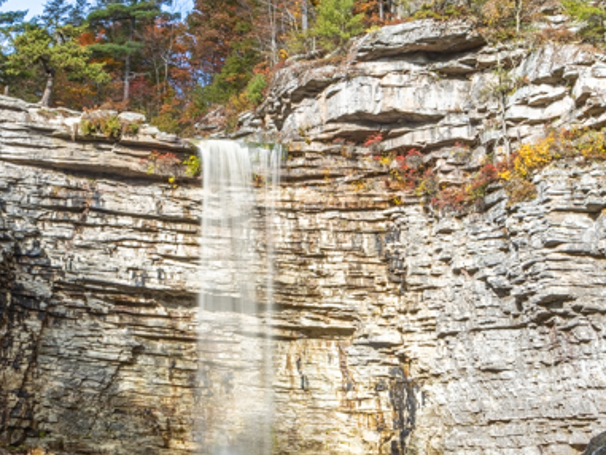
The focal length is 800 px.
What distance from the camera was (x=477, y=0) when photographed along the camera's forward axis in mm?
27843

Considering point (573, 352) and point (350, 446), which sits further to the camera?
point (350, 446)

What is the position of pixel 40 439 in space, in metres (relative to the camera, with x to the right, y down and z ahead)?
(-8.14, 6.62, 25.25)

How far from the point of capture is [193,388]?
26.1 meters

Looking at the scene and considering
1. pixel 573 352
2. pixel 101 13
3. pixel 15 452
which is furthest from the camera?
pixel 101 13

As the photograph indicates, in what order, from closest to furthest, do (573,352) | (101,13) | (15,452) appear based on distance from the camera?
(573,352)
(15,452)
(101,13)

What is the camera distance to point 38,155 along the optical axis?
26.1 m

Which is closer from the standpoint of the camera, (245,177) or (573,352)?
(573,352)

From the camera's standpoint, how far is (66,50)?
3309 cm

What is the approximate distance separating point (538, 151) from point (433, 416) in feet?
27.9

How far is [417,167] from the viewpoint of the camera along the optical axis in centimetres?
2645

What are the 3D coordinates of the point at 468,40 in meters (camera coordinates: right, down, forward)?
(5.46, -6.13, 26.43)

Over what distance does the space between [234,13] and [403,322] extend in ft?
74.1

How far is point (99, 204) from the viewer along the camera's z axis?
2617cm

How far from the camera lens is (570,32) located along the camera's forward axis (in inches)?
1000

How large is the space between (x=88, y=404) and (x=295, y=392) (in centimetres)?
651

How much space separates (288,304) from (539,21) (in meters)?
12.6

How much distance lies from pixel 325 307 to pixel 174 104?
57.2ft

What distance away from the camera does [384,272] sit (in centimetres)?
2592

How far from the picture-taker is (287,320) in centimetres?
2620

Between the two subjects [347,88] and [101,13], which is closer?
[347,88]

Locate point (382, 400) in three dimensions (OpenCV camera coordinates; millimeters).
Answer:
(2530, 5462, 25124)

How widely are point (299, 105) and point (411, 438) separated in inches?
470
